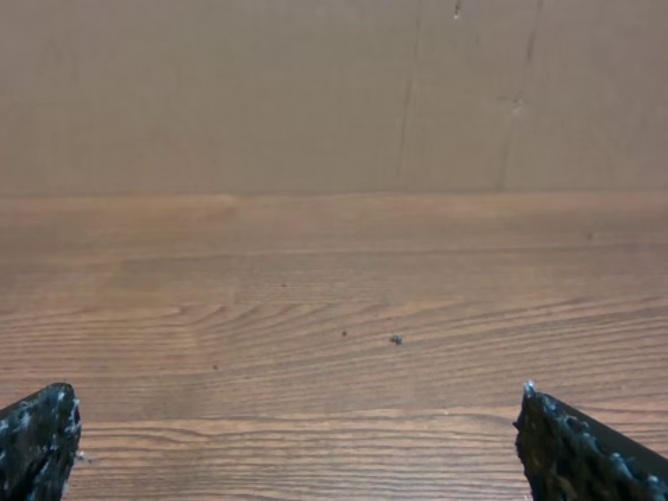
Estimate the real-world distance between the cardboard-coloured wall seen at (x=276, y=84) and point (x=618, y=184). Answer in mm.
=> 507 mm
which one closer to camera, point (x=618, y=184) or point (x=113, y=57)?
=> point (x=113, y=57)
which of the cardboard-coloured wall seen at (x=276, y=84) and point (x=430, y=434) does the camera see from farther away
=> the cardboard-coloured wall seen at (x=276, y=84)
